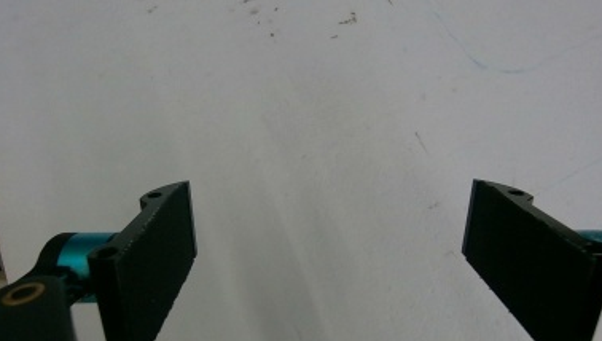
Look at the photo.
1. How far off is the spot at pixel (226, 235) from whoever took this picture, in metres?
Roughly 0.187 metres.
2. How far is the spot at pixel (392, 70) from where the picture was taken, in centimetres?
Somewhere near 22.8 centimetres.
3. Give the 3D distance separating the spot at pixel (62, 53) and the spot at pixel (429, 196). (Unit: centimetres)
Roughly 24.3 centimetres in a straight line.
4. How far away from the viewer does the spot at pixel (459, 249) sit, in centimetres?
I'd say 19.3 centimetres.
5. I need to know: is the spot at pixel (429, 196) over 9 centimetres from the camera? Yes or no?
Yes.
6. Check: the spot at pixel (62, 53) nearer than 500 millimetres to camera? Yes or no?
Yes.
